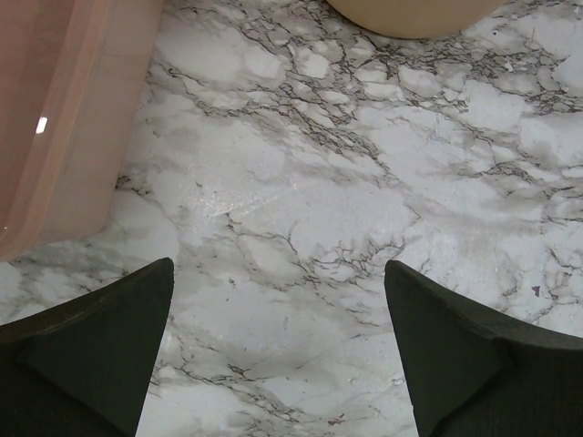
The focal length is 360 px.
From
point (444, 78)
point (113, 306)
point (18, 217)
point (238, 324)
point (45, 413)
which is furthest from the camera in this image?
point (444, 78)

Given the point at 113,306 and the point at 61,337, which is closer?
the point at 61,337

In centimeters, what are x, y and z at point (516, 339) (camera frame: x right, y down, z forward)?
(4.3, 2.3, 6.9)

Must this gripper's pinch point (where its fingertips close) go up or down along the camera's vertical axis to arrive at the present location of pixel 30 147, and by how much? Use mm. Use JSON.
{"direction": "up", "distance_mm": 54}

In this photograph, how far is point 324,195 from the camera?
0.966 ft

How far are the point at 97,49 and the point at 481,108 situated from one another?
0.294 m

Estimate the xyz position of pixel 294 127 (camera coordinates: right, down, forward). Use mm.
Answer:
(0, -79, 297)

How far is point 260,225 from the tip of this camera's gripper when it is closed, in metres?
0.143

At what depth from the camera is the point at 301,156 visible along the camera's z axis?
0.969 ft

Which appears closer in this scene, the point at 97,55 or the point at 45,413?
the point at 45,413

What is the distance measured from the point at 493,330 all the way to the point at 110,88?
0.793 ft

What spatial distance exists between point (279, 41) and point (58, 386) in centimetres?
29.6

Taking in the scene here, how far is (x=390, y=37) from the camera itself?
30.8 centimetres

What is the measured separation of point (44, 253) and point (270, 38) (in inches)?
9.96

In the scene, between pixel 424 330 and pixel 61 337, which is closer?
pixel 61 337

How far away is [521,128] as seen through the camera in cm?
30.9

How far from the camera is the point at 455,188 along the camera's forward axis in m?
0.302

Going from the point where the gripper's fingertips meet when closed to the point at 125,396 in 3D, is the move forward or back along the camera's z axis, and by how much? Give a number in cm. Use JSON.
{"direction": "back", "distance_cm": 4.2}

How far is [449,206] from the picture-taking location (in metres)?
0.300

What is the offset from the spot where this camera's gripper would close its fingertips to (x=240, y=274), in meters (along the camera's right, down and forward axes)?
(-0.036, 0.022, 0.136)

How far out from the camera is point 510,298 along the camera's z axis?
0.977 feet

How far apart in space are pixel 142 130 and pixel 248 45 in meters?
0.113

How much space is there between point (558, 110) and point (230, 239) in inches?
12.15

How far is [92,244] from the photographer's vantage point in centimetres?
28.0

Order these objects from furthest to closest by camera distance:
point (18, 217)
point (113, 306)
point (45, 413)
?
point (18, 217)
point (113, 306)
point (45, 413)

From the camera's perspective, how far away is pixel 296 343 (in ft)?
0.933

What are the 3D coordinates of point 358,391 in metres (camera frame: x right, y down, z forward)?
(0.051, 0.135, 0.285)
